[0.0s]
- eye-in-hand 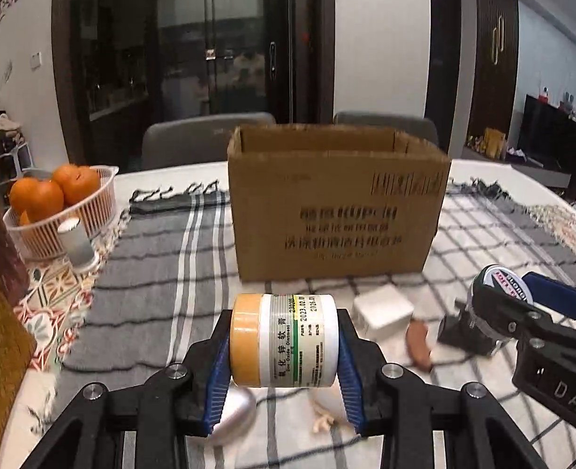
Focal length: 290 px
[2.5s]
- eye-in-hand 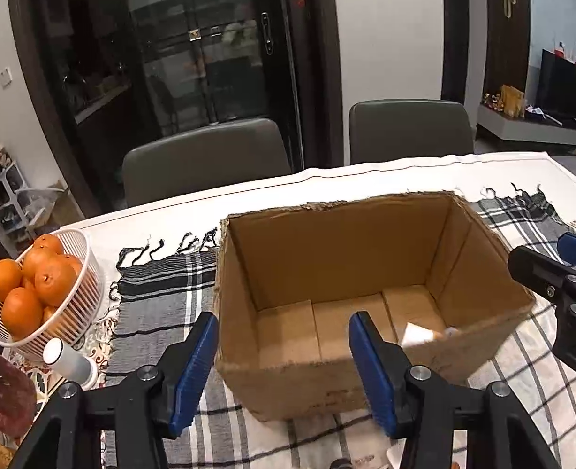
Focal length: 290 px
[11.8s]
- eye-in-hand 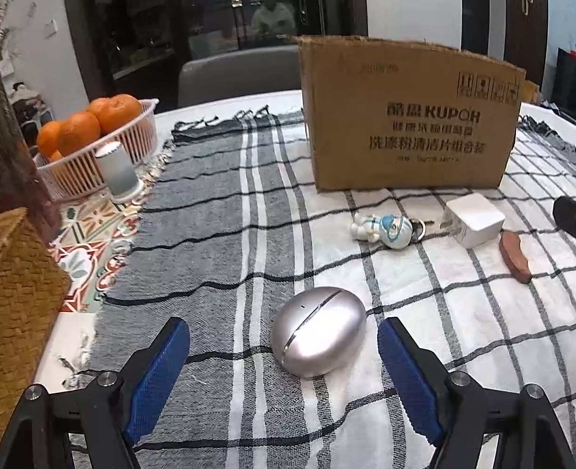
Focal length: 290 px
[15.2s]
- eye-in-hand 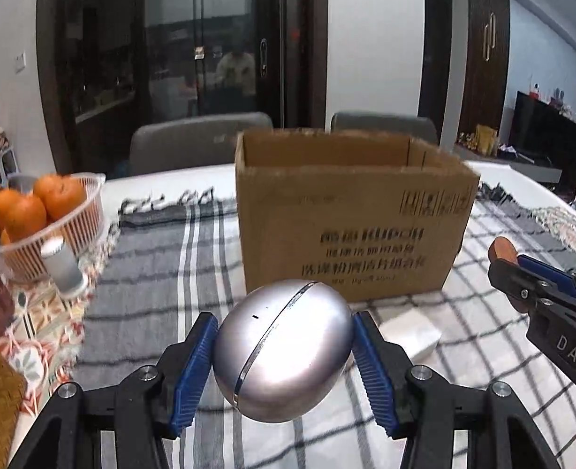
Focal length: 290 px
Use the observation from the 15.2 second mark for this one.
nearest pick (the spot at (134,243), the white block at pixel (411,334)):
the white block at pixel (411,334)
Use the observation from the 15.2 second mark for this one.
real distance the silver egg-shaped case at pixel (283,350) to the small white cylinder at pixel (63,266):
1.1 feet
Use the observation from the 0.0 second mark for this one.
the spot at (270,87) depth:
4.8 feet
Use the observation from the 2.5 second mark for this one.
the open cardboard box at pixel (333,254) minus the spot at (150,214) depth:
-0.8 feet
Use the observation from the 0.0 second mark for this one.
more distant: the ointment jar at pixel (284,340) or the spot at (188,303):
the spot at (188,303)
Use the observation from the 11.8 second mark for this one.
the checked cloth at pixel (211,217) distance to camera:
0.9 feet
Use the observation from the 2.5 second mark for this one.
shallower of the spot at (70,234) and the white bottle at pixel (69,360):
the white bottle at pixel (69,360)
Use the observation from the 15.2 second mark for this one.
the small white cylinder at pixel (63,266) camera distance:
0.9 feet
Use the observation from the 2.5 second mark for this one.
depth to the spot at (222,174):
2.0 feet
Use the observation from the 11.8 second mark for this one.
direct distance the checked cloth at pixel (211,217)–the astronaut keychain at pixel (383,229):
0.5 feet
